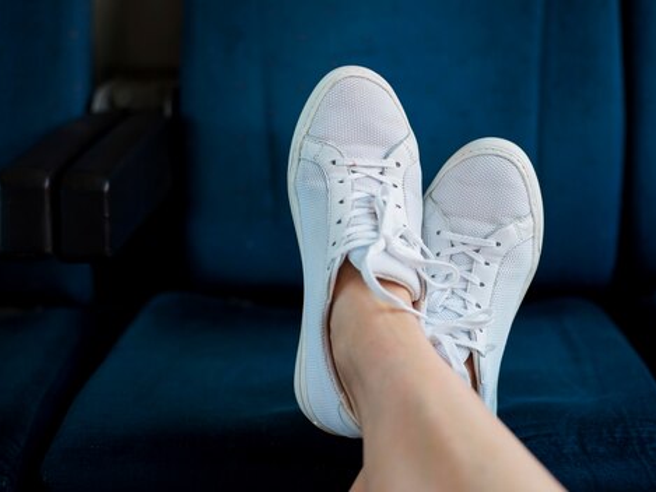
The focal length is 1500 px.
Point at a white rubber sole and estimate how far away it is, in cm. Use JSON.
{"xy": [298, 225], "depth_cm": 114.5}
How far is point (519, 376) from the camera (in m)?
1.127
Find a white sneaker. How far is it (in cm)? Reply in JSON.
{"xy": [351, 218], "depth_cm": 108.8}
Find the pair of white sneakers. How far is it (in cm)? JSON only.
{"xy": [407, 234], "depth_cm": 108.2}
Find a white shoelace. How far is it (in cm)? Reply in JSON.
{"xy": [382, 228], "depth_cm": 104.7}
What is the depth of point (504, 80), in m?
1.245
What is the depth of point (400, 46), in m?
1.248
